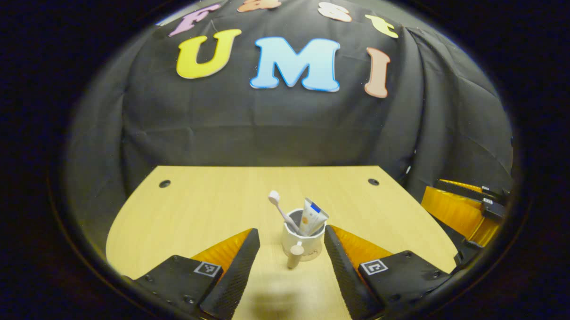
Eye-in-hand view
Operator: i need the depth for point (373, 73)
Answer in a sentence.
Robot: It's roughly 19 inches from the lens.
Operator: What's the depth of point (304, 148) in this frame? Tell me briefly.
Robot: About 26 inches from the camera.
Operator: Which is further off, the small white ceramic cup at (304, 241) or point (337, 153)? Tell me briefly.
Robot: Looks like point (337, 153).
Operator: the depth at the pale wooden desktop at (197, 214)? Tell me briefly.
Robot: 13 inches, roughly.
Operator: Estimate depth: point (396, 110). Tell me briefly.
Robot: Estimated at 22 inches.
